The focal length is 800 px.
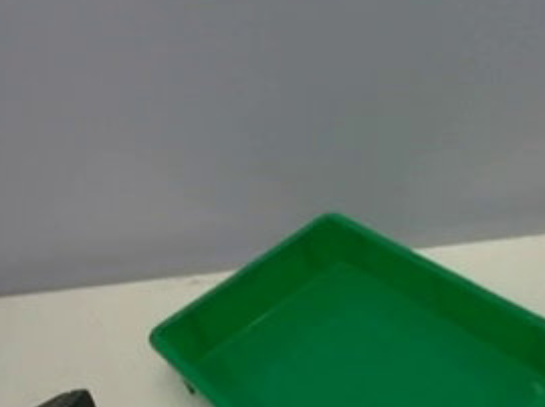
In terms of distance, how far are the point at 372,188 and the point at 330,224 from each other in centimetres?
6.6

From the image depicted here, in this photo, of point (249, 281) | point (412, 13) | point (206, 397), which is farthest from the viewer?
point (249, 281)

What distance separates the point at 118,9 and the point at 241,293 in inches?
12.47

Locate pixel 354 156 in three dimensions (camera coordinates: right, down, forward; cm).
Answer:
(9.0, -5.0, 87.1)

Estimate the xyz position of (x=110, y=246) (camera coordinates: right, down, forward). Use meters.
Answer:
(-0.207, 0.057, 1.038)

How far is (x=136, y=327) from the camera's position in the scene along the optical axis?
92.4 cm

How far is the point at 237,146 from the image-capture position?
90.3cm

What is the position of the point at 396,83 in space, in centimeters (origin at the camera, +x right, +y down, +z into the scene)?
(12.6, -12.0, 81.2)

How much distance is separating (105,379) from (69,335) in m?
0.118

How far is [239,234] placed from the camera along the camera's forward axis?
3.192ft

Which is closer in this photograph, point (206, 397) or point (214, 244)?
point (206, 397)

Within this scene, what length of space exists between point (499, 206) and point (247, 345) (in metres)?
0.312

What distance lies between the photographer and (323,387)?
0.740m

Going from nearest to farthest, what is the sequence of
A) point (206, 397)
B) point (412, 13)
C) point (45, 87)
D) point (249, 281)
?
1. point (206, 397)
2. point (412, 13)
3. point (249, 281)
4. point (45, 87)

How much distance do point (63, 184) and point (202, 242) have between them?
0.184 meters

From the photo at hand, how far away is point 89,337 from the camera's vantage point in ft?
3.081

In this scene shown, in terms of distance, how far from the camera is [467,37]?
0.767m

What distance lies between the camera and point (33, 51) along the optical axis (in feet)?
2.961

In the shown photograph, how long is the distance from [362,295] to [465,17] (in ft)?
0.972

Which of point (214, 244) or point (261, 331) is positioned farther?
point (214, 244)

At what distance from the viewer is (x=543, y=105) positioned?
78.4cm

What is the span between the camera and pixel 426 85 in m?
0.805

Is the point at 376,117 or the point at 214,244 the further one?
the point at 214,244
